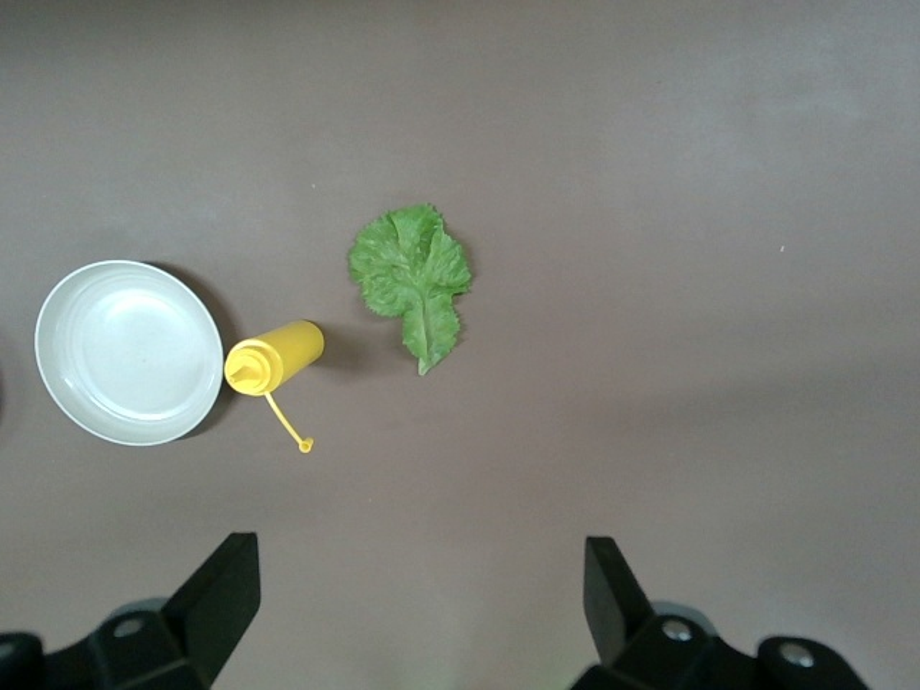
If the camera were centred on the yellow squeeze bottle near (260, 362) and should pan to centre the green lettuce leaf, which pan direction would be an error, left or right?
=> left
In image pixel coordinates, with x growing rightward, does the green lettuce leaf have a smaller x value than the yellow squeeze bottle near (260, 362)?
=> no
